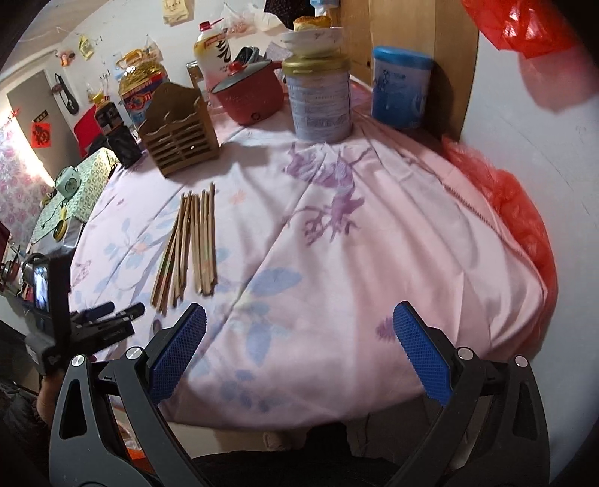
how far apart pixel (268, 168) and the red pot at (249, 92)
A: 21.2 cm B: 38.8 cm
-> A
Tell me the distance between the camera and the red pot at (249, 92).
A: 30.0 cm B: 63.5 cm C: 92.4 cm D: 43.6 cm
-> D
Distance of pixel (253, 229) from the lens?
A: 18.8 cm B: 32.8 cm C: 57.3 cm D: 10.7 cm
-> B
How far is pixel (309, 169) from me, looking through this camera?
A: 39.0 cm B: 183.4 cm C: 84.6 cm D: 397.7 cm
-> A
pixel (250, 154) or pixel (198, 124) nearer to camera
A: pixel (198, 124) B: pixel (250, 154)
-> A
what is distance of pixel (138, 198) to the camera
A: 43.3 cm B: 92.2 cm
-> A
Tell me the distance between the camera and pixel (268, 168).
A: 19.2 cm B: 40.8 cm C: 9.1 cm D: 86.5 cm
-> B
